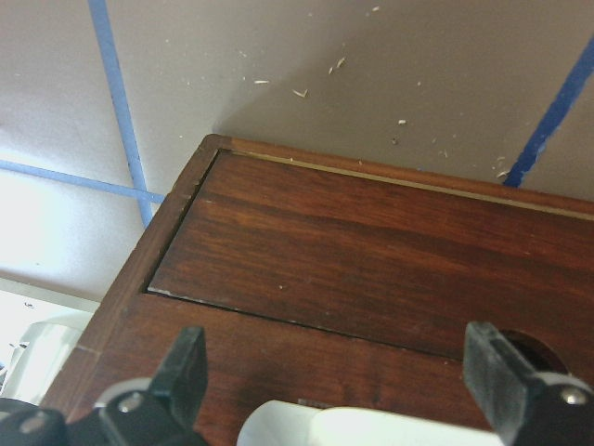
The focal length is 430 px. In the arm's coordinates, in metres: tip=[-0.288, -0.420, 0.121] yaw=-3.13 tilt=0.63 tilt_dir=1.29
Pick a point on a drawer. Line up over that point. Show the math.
Drawer: pixel (371, 269)
Where the gripper would land: (372, 133)
Offset right in the picture ≈ 0.010 m
Offset up in the picture ≈ -0.020 m
Picture right, in the arm's axes = (cos(yaw), sin(yaw)) = (cos(-3.13), sin(-3.13)) = (-1.000, -0.012)
Picture up, in the arm's axes = (-sin(yaw), cos(yaw)) = (0.012, -1.000)
Move = offset right · picture right + offset up · picture up = 0.010 · (-1.000, -0.012) + (-0.020) · (0.012, -1.000) = (-0.010, 0.020) m
New position = tip + move = (-0.288, -0.420) + (-0.010, 0.020) = (-0.298, -0.400) m
Length of the move = √((-0.010)² + 0.020²) = 0.022 m
Lined up before moving (within 0.02 m)? 0.022 ≥ 0.02, so no
